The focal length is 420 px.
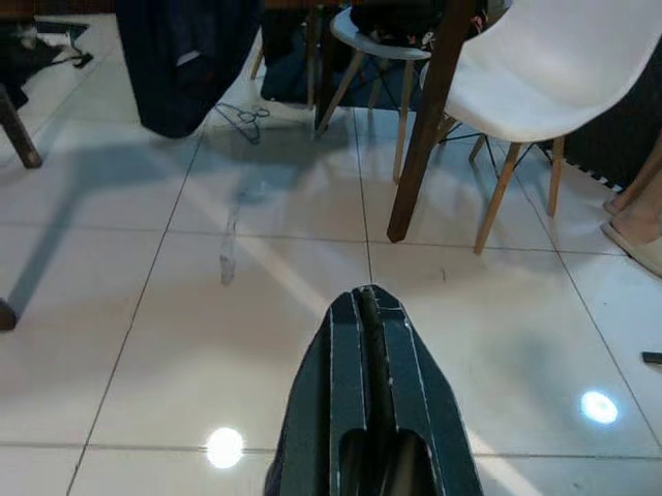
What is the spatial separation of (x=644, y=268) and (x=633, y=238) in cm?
8.8

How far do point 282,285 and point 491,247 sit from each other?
0.592 meters

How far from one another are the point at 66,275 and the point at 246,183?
0.537 metres

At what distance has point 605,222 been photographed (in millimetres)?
1292

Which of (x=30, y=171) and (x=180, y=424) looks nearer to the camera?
(x=180, y=424)

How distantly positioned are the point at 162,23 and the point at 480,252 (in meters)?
0.924

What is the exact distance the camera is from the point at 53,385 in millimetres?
837

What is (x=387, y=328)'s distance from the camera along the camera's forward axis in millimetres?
83

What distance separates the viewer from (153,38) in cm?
56.6

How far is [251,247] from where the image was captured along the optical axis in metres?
1.116

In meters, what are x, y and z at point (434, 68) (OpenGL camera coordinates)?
(0.200, 0.356, -0.842)

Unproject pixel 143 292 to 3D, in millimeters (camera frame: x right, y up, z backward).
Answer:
(-450, -108, -994)

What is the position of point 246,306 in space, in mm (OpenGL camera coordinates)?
(-205, -139, -989)

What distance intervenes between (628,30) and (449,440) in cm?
117.2

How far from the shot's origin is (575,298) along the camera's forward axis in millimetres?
1081

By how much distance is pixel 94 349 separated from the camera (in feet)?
2.930

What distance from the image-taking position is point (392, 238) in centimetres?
116.7

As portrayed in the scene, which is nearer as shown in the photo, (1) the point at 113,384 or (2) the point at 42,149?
(1) the point at 113,384

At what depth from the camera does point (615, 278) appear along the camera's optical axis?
3.736ft

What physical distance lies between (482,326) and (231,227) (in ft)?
2.280
